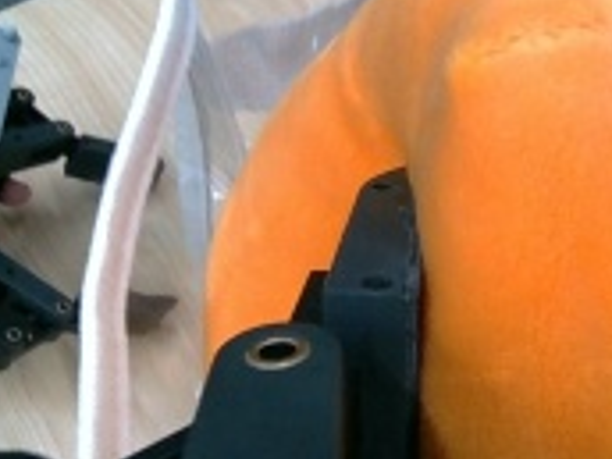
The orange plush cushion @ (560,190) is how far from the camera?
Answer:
2.7 inches
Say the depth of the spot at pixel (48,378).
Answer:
14.1 inches
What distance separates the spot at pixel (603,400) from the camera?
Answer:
2.6 inches
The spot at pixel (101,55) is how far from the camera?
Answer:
18.6 inches
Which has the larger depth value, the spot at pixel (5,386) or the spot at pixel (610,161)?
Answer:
the spot at pixel (5,386)
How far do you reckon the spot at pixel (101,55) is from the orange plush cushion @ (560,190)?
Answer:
17.2 inches
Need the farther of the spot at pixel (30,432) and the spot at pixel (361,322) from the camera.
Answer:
the spot at pixel (30,432)
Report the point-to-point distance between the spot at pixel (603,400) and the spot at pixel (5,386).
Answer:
13.2 inches
